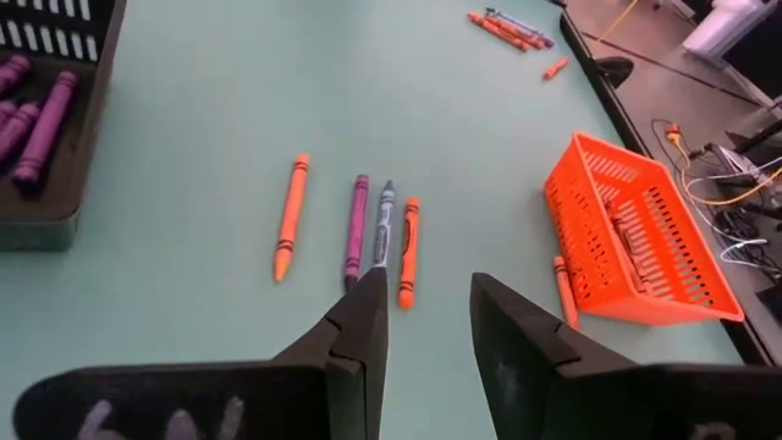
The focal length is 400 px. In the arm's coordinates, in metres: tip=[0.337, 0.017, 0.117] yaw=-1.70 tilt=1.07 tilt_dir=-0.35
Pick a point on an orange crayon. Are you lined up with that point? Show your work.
Orange crayon: pixel (411, 209)
Where the gripper would land if it went straight down: (331, 398)
Gap right in the image ~ 0.041 m
Gap up in the image ~ 0.125 m
Image right, in the arm's axes = (cos(yaw), sin(yaw)) = (cos(-1.70), sin(-1.70)) = (-0.129, -0.992)
Image up, in the arm's axes = (-sin(yaw), cos(yaw)) = (0.992, -0.129)
Move = gap right * image right + gap up * image up = 0.041 * (-0.129, -0.992) + 0.125 * (0.992, -0.129) = (0.119, -0.057) m
Goal = tip + move = (0.337, 0.017) + (0.119, -0.057) = (0.456, -0.040) m
Length of the move = sqrt(0.119**2 + (-0.057)**2) = 0.132 m
Lined up (within 0.02 m)? 0.132 >= 0.02, so no
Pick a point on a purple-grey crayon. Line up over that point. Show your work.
Purple-grey crayon: pixel (44, 132)
Where the gripper would land if it went straight down: (331, 398)
Gap right in the image ~ -0.167 m
Gap up in the image ~ 0.107 m
Image right, in the arm's axes = (cos(yaw), sin(yaw)) = (cos(-1.70), sin(-1.70)) = (-0.129, -0.992)
Image up, in the arm's axes = (-sin(yaw), cos(yaw)) = (0.992, -0.129)
Move = gap right * image right + gap up * image up = -0.167 * (-0.129, -0.992) + 0.107 * (0.992, -0.129) = (0.128, 0.152) m
Goal = tip + move = (0.337, 0.017) + (0.128, 0.152) = (0.465, 0.169) m
Length of the move = sqrt(0.128**2 + 0.152**2) = 0.199 m
Lined up before the move (within 0.02 m)? 0.199 >= 0.02, so no
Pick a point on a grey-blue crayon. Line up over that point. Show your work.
Grey-blue crayon: pixel (386, 196)
Where the gripper would land if it went straight down: (331, 398)
Gap right in the image ~ 0.022 m
Gap up in the image ~ 0.131 m
Image right, in the arm's axes = (cos(yaw), sin(yaw)) = (cos(-1.70), sin(-1.70)) = (-0.129, -0.992)
Image up, in the arm's axes = (-sin(yaw), cos(yaw)) = (0.992, -0.129)
Move = gap right * image right + gap up * image up = 0.022 * (-0.129, -0.992) + 0.131 * (0.992, -0.129) = (0.127, -0.039) m
Goal = tip + move = (0.337, 0.017) + (0.127, -0.039) = (0.464, -0.022) m
Length of the move = sqrt(0.127**2 + (-0.039)**2) = 0.133 m
Lined up before the move (within 0.02 m)? 0.133 >= 0.02, so no
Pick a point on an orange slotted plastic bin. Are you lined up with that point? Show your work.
Orange slotted plastic bin: pixel (672, 304)
Where the gripper would land if it went straight down: (331, 398)
Gap right in the image ~ 0.223 m
Gap up in the image ~ 0.070 m
Image right, in the arm's axes = (cos(yaw), sin(yaw)) = (cos(-1.70), sin(-1.70)) = (-0.129, -0.992)
Image up, in the arm's axes = (-sin(yaw), cos(yaw)) = (0.992, -0.129)
Move = gap right * image right + gap up * image up = 0.223 * (-0.129, -0.992) + 0.070 * (0.992, -0.129) = (0.041, -0.230) m
Goal = tip + move = (0.337, 0.017) + (0.041, -0.230) = (0.378, -0.213) m
Length of the move = sqrt(0.041**2 + (-0.230)**2) = 0.234 m
Lined up (within 0.02 m)? 0.234 >= 0.02, so no
